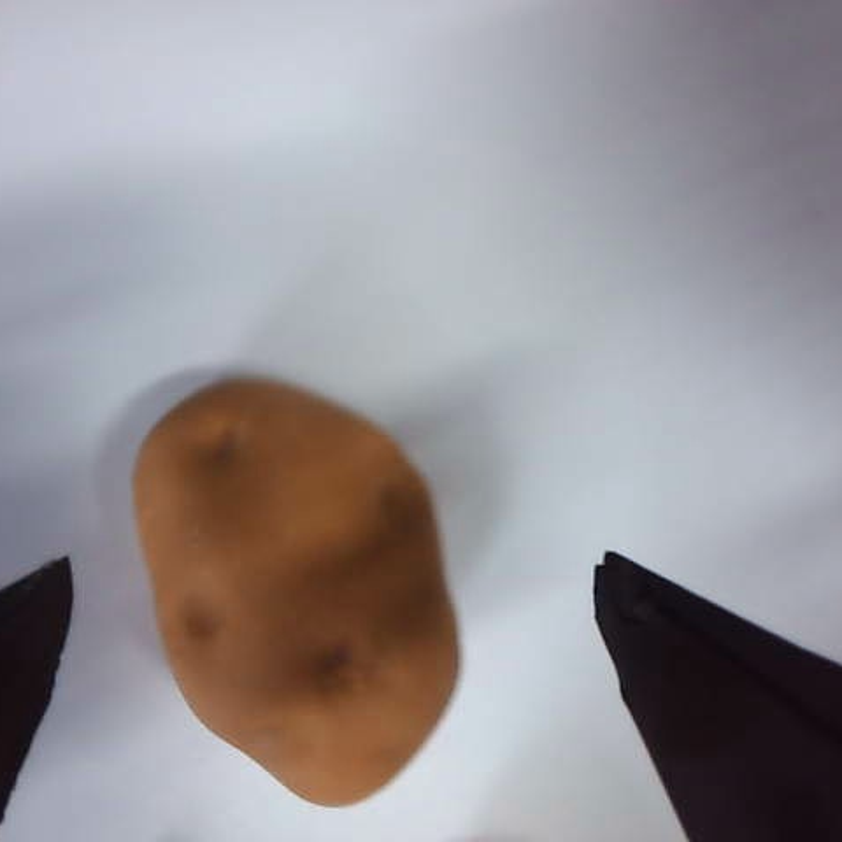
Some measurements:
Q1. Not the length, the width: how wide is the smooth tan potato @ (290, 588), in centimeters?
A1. Approximately 6.4 centimeters.

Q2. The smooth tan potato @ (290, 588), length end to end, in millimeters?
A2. Around 93 millimeters, longest side.

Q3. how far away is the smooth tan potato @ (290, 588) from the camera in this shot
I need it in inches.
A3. 6.2 inches, roughly.

